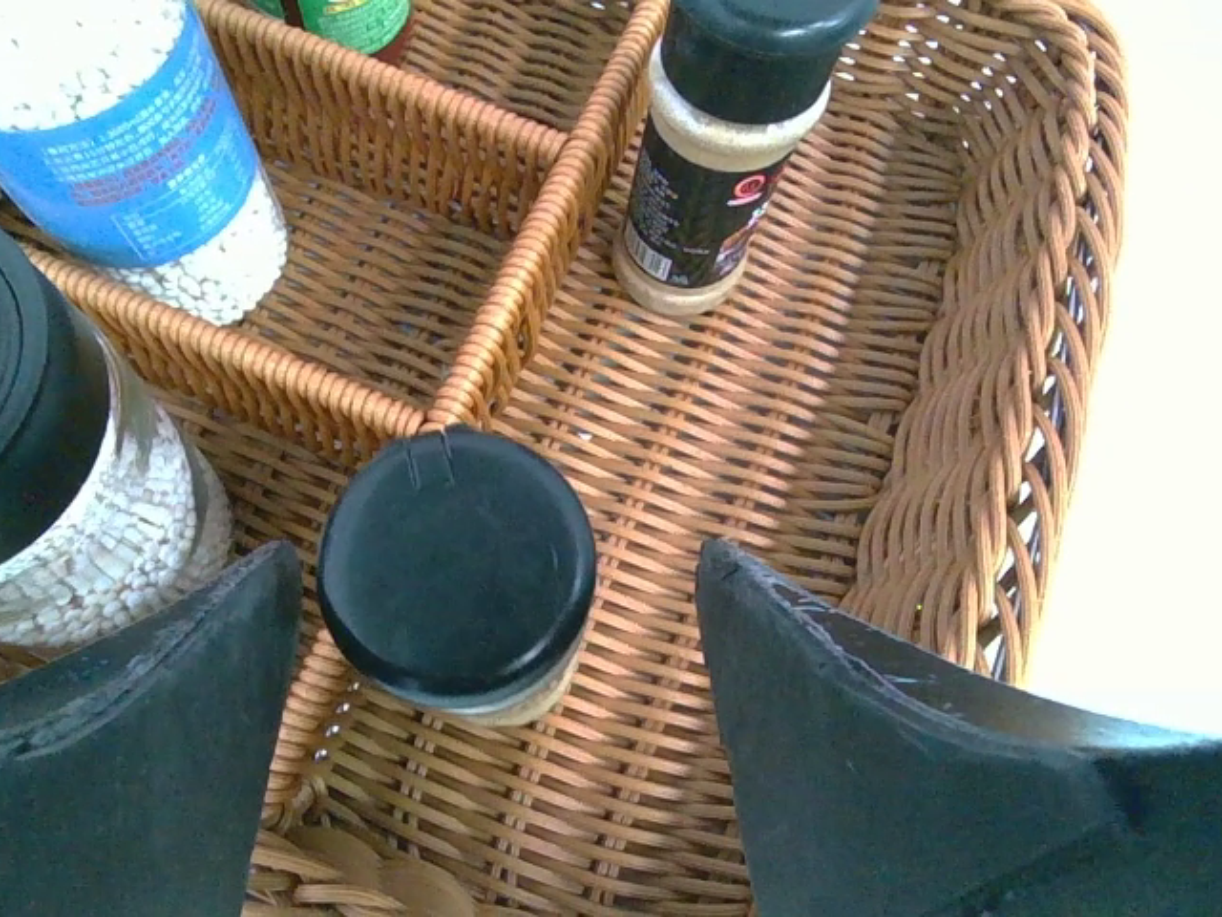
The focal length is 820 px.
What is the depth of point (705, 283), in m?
0.232
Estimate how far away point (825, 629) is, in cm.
9.9
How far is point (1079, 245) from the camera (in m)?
0.199
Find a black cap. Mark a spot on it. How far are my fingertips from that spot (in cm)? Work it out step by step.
Where the fingertips would meet: at (497, 559), depth ~ 14.9 cm
Black cap: at (459, 558), depth ~ 11.6 cm
Forward = object depth - fingertip depth = 11.6 - 14.9 = -3.3 cm
Right of the fingertips ~ -0.5 cm
Down from the fingertips ~ -0.4 cm
Straight-line distance = sqrt(forward**2 + right**2 + down**2) = sqrt((-3.3)**2 + (-0.5)**2 + (-0.4)**2) = 3.4 cm
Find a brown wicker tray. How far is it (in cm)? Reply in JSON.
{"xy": [837, 425], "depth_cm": 23.6}
